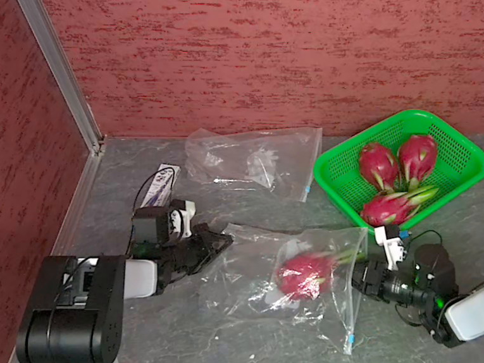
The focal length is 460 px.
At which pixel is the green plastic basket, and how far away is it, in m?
(461, 162), 1.130 m
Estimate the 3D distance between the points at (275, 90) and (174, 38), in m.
0.263
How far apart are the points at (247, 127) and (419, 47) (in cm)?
48.5
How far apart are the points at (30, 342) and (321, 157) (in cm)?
72.9
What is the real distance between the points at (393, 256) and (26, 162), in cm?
77.9
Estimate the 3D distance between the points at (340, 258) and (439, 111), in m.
0.514
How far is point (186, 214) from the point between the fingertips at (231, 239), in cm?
10.9
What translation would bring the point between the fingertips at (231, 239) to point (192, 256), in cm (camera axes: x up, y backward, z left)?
-1.9, 10.2, 5.9
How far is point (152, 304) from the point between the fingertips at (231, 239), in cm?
20.6
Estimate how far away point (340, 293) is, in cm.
86.2
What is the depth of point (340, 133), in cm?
125.4
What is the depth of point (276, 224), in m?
1.064
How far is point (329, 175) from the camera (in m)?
1.114
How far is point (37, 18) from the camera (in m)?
0.966
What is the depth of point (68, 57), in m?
1.068
